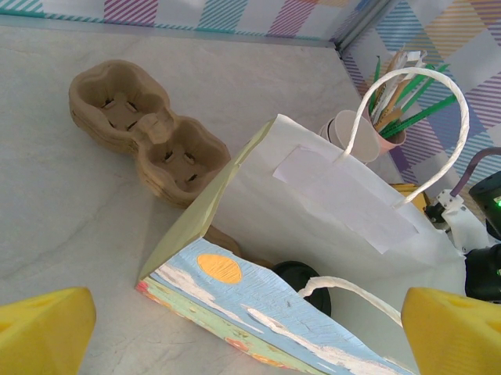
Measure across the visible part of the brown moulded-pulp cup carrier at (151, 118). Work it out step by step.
Actual size ~ 9.5 cm
Opposite edges: (121, 153), (169, 99)
Size in pixels = sqrt((169 - 121)**2 + (153 - 99)**2) = 72 px
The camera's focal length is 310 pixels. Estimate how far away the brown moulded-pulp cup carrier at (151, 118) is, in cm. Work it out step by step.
Distance from the camera = focal length * actual size / size in pixels = 310 * 9.5 / 72 = 40.9 cm
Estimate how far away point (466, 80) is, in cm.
63.2
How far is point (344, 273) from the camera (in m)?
0.354
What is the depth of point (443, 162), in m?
0.697
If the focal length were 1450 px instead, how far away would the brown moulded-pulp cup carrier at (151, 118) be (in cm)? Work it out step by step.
Distance from the camera = focal length * actual size / size in pixels = 1450 * 9.5 / 72 = 191.3 cm
